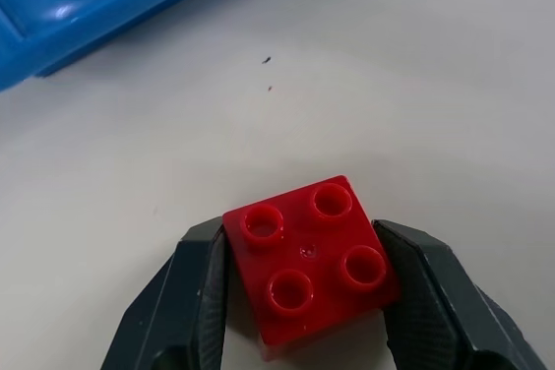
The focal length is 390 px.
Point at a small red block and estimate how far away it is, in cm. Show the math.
Location: (309, 262)
Endpoints: (279, 195), (336, 325)
Apparent size = √((336 - 279)² + (325 - 195)²) = 142 px
Actual size ≈ 3.3 cm
Depth = focal length × actual size / apparent size = 390 × 3.3 / 142 = 9.1 cm
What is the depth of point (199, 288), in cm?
6.9
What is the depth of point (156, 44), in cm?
13.4
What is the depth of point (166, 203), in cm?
10.6
